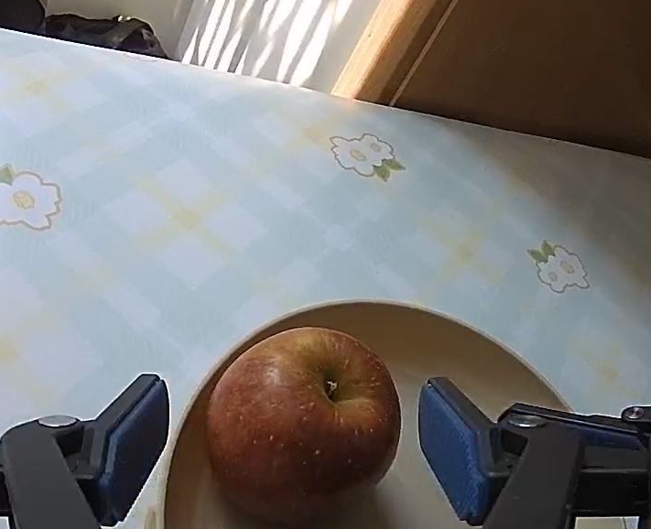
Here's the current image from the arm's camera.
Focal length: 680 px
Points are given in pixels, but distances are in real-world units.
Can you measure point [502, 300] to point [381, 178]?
They're about 95 mm apart.
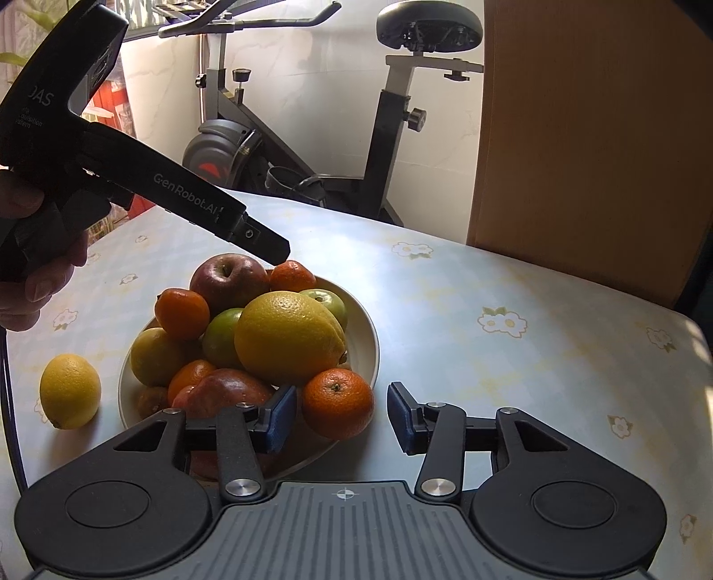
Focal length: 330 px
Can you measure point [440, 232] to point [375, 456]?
They're about 1002 mm apart.
